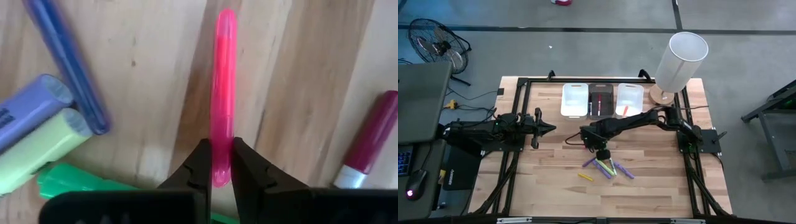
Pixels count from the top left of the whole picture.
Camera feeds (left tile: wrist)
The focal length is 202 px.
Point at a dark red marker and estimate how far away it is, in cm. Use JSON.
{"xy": [370, 140], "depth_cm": 10.8}
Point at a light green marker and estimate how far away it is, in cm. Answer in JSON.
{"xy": [37, 146], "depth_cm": 9.6}
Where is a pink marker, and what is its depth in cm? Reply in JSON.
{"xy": [224, 93], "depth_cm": 9.8}
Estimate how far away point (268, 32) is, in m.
0.108
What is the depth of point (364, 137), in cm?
11.0
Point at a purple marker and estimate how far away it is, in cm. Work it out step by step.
Position in the image: (28, 108)
Edge pixels: (15, 94), (37, 126)
Size in pixels = √((37 − 15)² + (126 − 94)²) = 39 px
Actual size ≈ 1.8 cm
Distance from the camera = focal length × actual size / size in pixels = 202 × 1.8 / 39 = 9.3 cm
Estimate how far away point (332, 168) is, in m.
0.118
